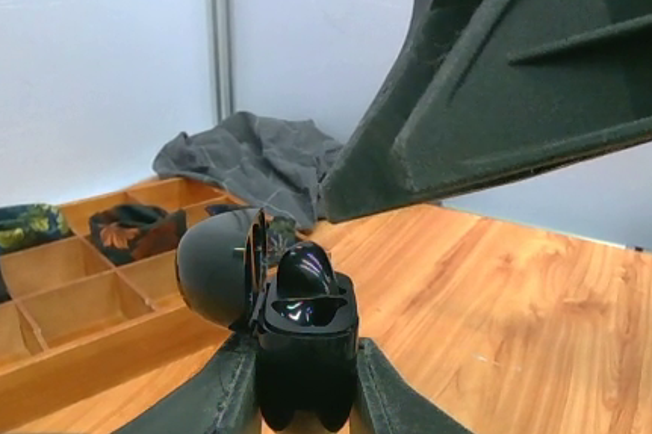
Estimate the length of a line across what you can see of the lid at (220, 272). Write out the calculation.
Physical size: about 2.3 cm
Endpoints: (220, 213), (220, 324)
Apparent size = 324 - 213 = 111 px
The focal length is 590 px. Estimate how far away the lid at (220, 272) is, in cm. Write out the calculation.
Distance from the camera = focal length * physical size / apparent size = 590 * 2.3 / 111 = 12.2 cm
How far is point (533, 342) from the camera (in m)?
0.513
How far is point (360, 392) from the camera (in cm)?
10.6
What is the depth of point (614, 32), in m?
0.126
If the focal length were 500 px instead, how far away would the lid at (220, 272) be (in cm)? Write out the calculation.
Distance from the camera = focal length * physical size / apparent size = 500 * 2.3 / 111 = 10.4 cm
